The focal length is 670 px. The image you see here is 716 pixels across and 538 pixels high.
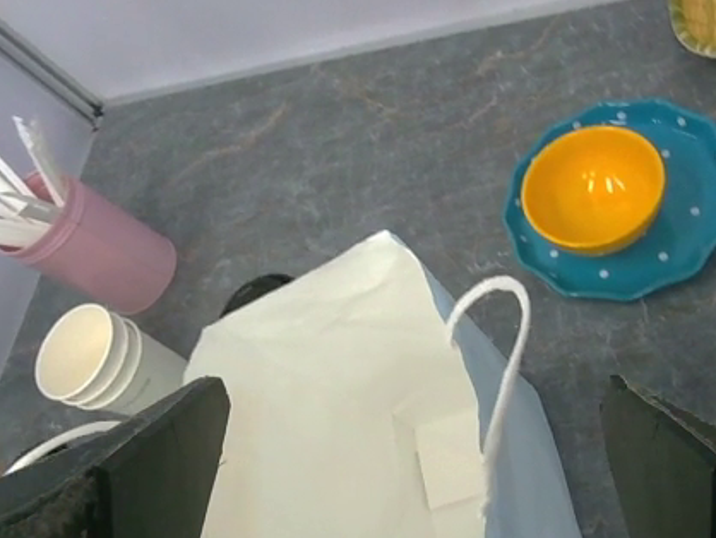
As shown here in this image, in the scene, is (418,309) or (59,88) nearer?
(418,309)

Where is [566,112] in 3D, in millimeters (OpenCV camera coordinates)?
(204, -153, 647)

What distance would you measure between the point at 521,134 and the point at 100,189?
597 millimetres

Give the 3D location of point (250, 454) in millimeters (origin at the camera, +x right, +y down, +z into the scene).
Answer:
(-56, 99, 358)

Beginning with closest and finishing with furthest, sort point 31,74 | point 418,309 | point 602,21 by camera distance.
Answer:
point 418,309, point 602,21, point 31,74

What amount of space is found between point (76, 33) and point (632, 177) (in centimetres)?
78.4

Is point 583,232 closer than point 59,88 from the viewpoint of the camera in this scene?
Yes

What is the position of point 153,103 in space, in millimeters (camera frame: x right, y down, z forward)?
(-290, -235, 996)

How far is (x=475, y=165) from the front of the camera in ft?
2.20

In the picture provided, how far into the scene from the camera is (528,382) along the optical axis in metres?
0.52

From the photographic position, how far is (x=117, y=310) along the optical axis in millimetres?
806

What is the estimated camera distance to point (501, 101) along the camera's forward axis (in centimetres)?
69.2

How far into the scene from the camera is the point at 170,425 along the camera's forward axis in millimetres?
120

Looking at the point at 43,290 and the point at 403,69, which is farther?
the point at 43,290

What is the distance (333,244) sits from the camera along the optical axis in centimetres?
71.3

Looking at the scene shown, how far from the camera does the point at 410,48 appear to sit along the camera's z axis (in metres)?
0.79

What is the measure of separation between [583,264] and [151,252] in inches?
19.02

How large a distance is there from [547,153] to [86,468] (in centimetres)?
51.3

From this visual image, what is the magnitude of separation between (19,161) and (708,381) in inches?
37.00

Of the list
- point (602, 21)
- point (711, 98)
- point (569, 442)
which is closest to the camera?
point (569, 442)

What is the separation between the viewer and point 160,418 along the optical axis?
0.389 ft

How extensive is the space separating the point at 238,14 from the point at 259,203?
25.1cm

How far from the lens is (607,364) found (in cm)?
51.7
